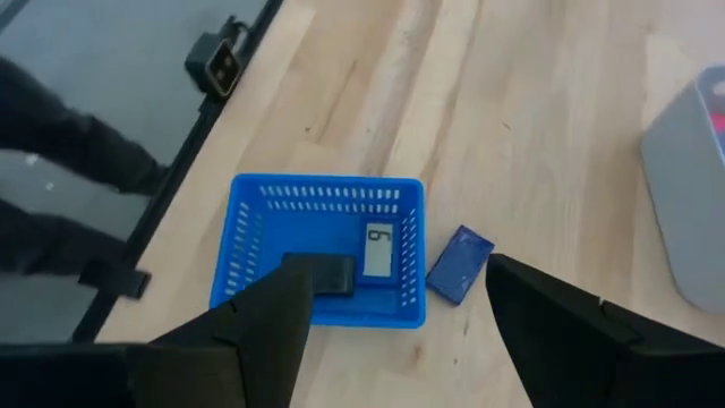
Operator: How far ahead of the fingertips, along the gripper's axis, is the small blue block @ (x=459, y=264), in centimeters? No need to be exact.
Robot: 17 centimeters
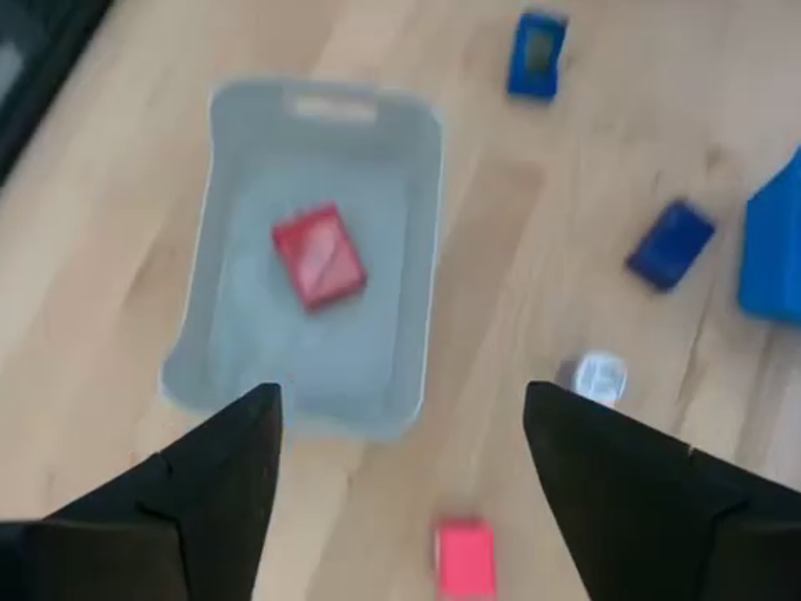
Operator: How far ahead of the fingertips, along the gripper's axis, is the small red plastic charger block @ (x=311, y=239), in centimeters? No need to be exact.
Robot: 25 centimeters
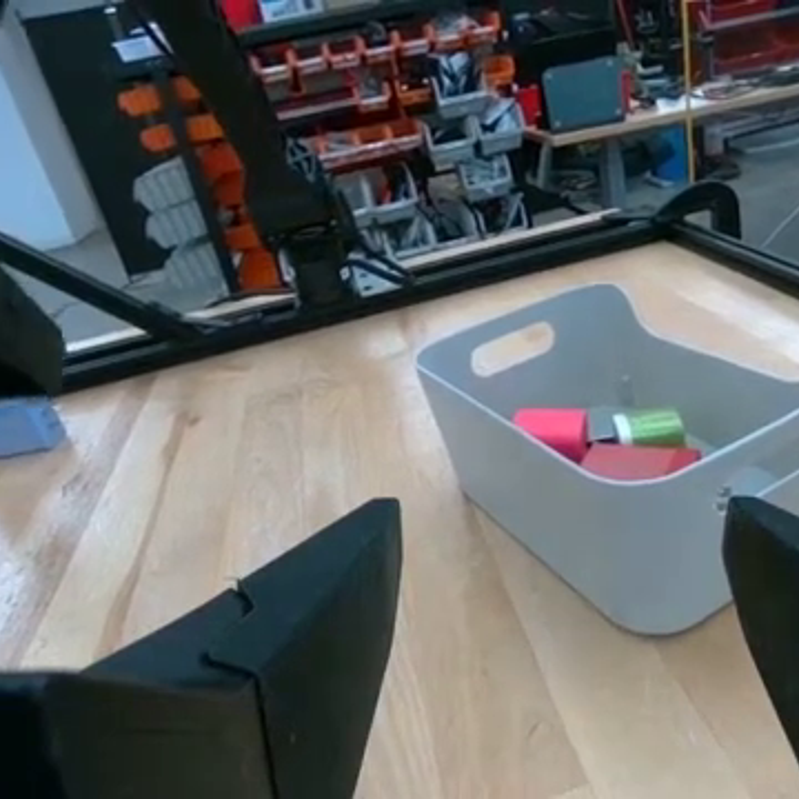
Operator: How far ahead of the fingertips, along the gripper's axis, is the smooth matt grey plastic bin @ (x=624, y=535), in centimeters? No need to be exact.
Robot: 13 centimeters
